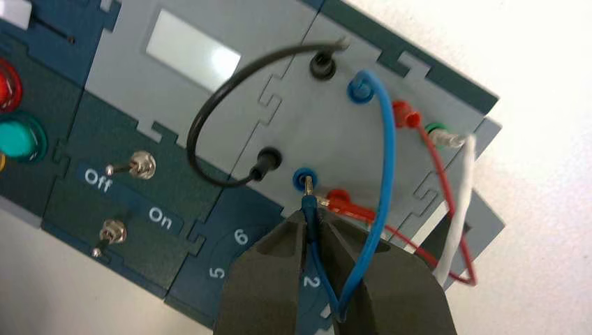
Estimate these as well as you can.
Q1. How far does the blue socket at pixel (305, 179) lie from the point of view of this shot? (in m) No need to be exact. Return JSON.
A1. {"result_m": 0.17}

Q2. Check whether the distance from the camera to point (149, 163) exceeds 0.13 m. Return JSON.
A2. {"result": true}

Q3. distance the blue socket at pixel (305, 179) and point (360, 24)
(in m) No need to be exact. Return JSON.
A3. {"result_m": 0.08}

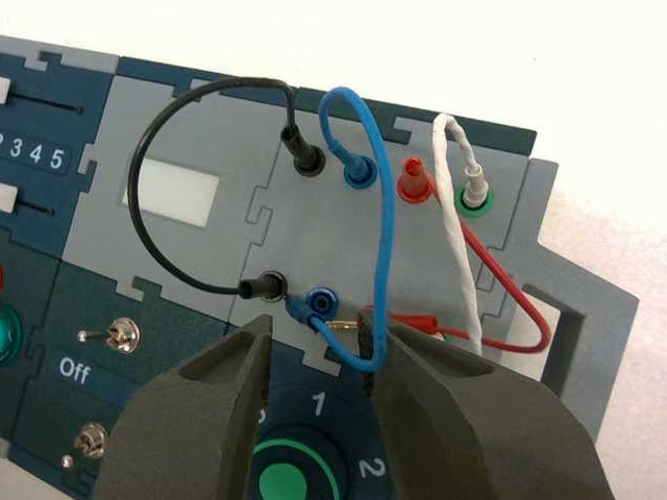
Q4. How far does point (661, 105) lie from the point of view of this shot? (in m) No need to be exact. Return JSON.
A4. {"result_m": 0.20}

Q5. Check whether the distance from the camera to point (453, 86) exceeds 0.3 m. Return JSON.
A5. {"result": false}

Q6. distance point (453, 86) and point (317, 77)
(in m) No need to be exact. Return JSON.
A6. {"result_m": 0.07}

